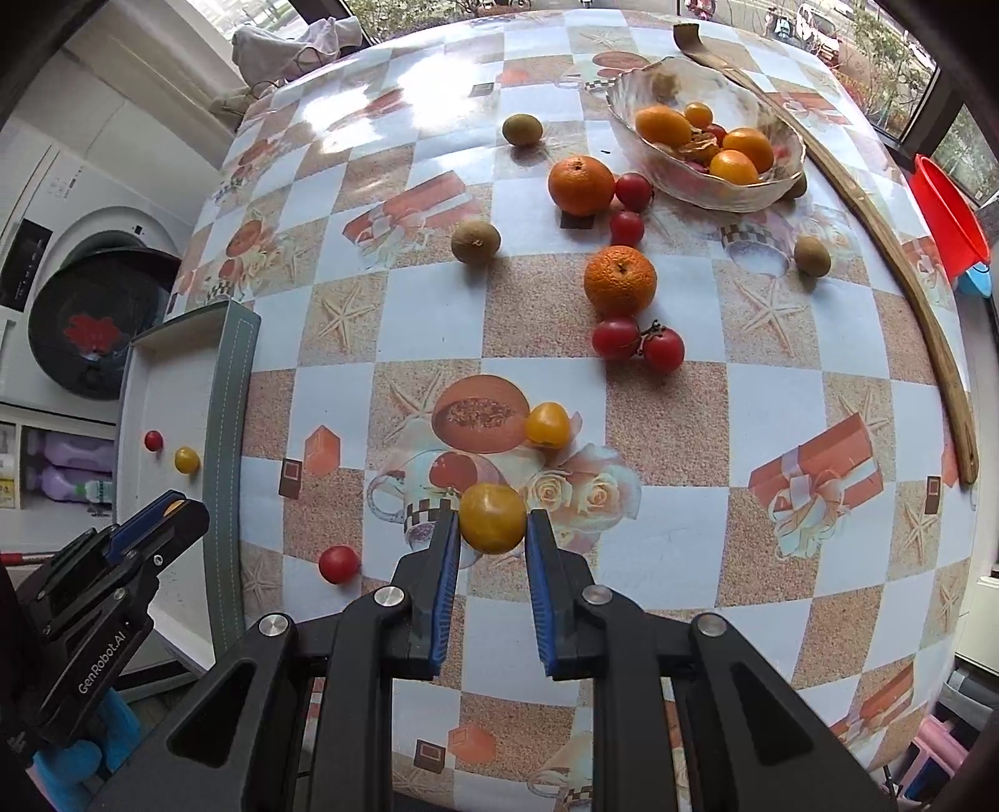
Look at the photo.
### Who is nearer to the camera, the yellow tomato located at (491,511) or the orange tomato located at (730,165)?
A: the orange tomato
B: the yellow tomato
B

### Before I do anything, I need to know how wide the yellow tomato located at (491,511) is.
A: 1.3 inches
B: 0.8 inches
B

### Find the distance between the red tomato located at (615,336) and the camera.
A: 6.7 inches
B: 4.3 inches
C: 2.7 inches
A

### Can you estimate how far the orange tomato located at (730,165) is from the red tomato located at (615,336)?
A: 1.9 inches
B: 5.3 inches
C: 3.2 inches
B

